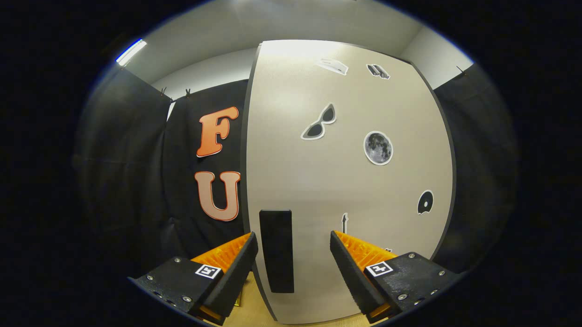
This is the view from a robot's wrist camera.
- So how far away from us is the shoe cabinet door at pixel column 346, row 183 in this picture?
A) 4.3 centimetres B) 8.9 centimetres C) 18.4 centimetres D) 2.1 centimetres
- C)
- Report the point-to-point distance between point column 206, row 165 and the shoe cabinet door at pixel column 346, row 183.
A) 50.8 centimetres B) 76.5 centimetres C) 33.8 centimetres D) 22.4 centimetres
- B)
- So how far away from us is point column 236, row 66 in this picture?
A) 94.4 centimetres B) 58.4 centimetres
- A)
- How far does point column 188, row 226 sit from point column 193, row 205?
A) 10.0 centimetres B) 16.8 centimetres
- B)
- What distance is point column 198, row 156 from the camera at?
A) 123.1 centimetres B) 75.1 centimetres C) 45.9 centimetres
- B)
